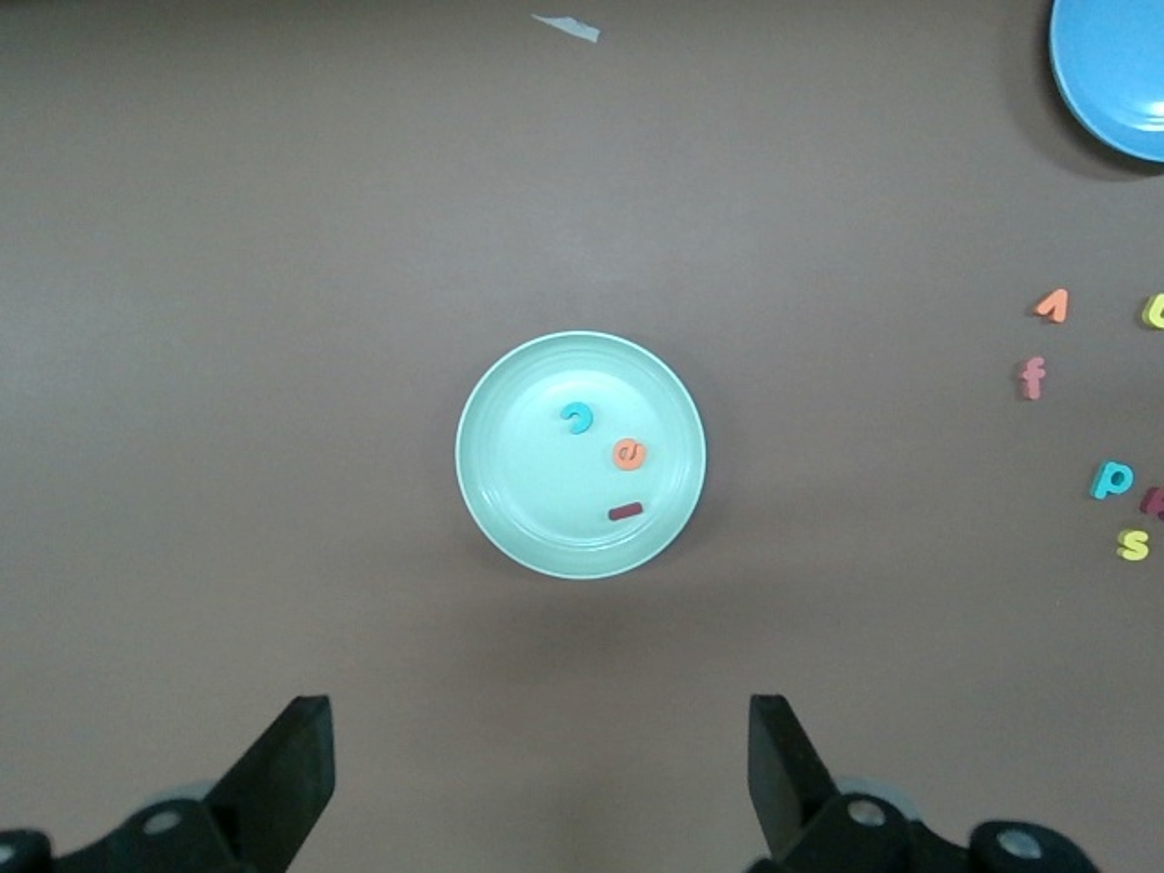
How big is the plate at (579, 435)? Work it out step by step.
True span ≈ 19.5 cm
Edges: (457, 454), (704, 454)
Apparent span = 704 − 457 = 247 px
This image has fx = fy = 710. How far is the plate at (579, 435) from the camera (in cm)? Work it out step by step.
Distance = focal length × true span / apparent span = 710 × 19.5 / 247 = 56.1 cm
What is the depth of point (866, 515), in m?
0.578
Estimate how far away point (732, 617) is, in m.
0.591
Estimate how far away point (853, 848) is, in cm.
9.6
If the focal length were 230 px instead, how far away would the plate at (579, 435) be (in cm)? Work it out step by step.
Distance = focal length × true span / apparent span = 230 × 19.5 / 247 = 18.2 cm
